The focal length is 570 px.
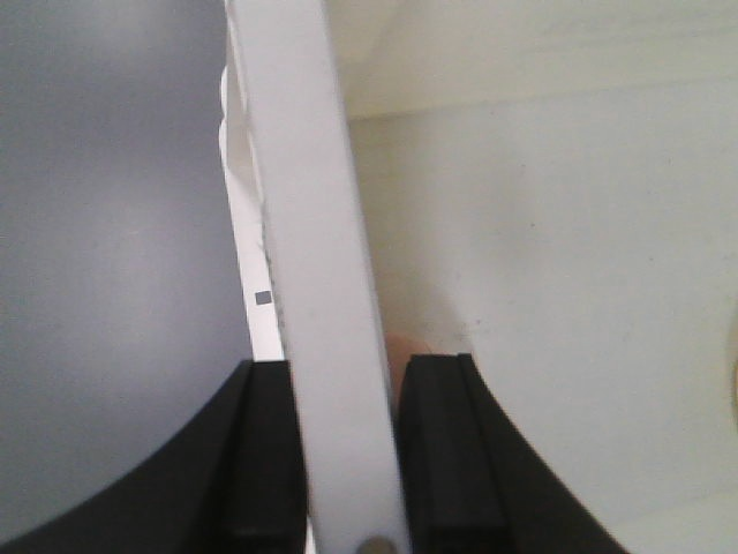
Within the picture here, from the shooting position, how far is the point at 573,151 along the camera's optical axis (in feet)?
1.161

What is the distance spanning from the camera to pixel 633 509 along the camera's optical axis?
33.6 centimetres

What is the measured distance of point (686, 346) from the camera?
1.161 feet

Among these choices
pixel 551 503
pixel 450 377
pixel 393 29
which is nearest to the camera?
pixel 551 503

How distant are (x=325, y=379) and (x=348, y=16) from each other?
0.452 feet

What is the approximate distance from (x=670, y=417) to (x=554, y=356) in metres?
0.082

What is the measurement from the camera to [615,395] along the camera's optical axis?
34.4cm

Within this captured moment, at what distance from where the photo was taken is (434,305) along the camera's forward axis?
332mm

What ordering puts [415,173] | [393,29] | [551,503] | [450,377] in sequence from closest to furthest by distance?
1. [551,503]
2. [450,377]
3. [393,29]
4. [415,173]

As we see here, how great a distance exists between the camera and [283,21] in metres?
0.090

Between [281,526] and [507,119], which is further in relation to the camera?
[507,119]

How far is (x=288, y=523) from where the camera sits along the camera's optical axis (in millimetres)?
73

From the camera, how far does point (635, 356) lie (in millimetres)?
349

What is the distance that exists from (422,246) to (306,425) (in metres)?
0.256

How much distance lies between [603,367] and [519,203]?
112mm

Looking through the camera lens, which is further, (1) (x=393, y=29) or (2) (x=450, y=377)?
(1) (x=393, y=29)

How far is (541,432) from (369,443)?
282 mm

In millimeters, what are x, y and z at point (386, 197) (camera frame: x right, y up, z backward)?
(19, 32, -333)

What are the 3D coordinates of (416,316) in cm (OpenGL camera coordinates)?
(3.6, -3.7, -32.9)

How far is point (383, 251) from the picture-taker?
0.330 metres

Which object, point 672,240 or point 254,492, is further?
point 672,240

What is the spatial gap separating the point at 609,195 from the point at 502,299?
98 millimetres

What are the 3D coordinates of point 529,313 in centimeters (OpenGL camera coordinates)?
(10.6, -3.7, -34.2)
